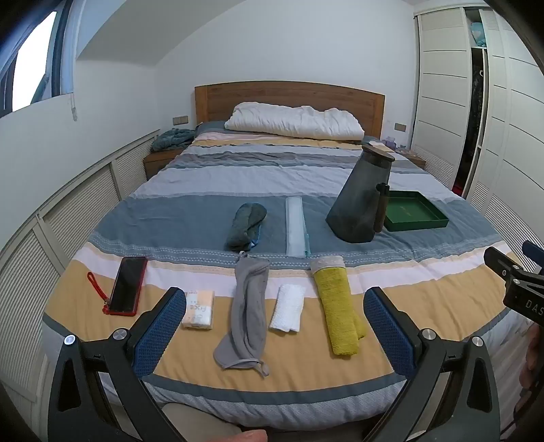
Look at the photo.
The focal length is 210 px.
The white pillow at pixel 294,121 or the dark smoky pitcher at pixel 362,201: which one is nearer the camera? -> The dark smoky pitcher
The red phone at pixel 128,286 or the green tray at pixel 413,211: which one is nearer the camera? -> The red phone
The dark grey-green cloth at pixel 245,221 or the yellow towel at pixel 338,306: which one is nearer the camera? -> The yellow towel
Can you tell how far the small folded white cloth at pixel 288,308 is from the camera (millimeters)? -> 334 mm
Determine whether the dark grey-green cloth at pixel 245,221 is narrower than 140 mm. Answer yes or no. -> Yes
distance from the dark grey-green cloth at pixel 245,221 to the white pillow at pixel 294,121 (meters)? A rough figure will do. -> 1.20 m
